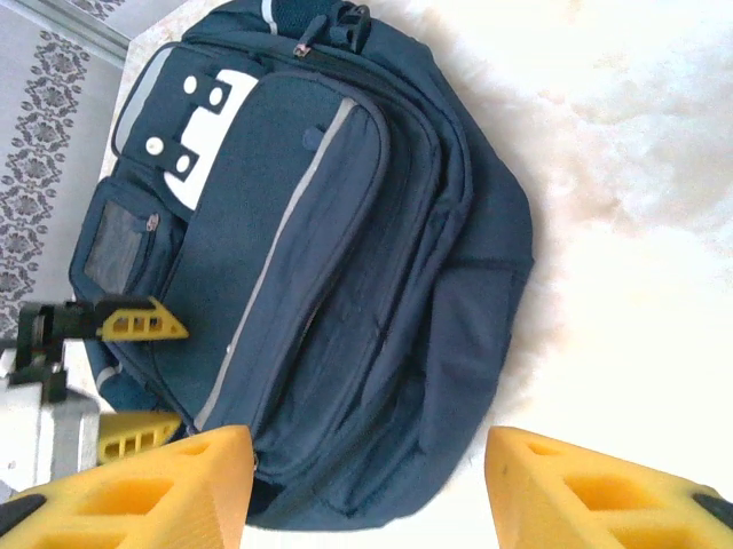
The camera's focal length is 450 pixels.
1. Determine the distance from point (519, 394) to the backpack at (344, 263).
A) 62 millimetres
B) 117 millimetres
B
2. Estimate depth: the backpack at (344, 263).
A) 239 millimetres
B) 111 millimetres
A
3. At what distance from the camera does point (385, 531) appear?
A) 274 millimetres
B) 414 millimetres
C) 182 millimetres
A
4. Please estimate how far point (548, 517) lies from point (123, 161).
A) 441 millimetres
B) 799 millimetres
A
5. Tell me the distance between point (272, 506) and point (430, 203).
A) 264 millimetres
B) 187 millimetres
B
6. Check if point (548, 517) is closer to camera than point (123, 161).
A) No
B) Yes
B
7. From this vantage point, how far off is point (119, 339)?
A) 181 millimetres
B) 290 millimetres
B
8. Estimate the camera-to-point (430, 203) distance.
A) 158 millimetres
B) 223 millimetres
B
